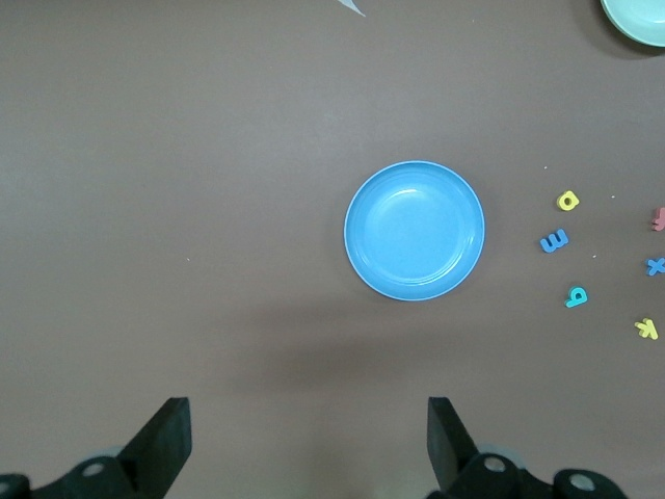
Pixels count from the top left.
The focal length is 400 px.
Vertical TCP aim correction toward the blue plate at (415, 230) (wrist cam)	Up.
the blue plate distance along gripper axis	0.424 metres.
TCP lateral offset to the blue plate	Right by 0.124 metres.
